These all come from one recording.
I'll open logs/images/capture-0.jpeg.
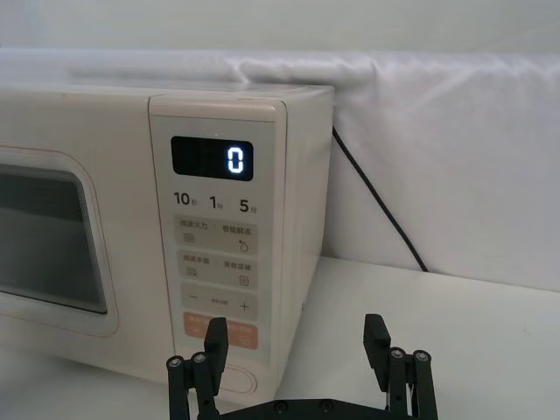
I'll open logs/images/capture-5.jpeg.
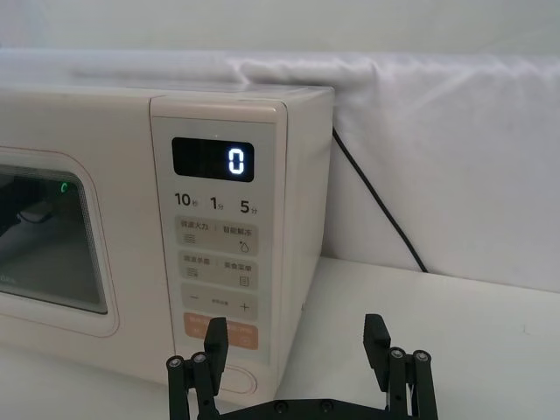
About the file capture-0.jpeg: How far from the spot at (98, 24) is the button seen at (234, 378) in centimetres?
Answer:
65.1 centimetres.
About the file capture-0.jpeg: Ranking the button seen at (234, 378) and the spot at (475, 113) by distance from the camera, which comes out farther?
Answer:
The spot at (475, 113).
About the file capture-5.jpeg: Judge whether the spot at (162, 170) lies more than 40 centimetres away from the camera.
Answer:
No.
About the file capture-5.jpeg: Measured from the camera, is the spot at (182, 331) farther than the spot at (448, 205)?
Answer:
No.
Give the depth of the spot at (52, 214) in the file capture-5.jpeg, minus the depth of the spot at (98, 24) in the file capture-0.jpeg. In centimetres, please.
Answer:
-35.2 centimetres.
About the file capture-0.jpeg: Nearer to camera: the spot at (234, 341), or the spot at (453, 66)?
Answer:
The spot at (234, 341).
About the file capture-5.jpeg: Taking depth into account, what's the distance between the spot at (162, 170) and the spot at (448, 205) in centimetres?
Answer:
39.2 centimetres.
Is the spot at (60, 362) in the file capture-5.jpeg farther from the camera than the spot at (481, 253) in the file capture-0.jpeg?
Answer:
No.
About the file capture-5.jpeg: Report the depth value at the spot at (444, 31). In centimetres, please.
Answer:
49.6 centimetres.
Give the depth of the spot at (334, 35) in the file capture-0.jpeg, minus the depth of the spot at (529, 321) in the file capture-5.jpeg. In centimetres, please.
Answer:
11.5 centimetres.
